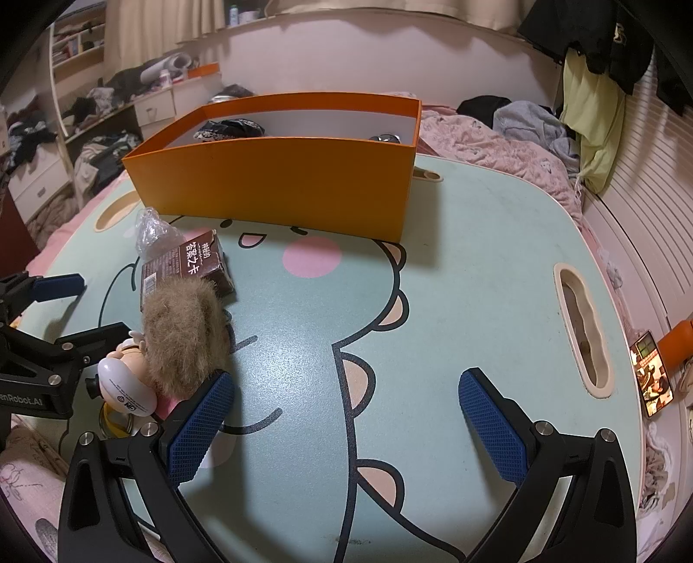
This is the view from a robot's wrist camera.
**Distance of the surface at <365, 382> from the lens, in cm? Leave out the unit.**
11.2

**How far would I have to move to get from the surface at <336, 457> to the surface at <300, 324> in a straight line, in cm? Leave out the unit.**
6.6

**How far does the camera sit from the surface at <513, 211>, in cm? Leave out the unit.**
19.6

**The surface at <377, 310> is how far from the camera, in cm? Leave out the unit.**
13.4

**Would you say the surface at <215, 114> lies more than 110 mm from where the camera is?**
yes

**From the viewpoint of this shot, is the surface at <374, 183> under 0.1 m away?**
no

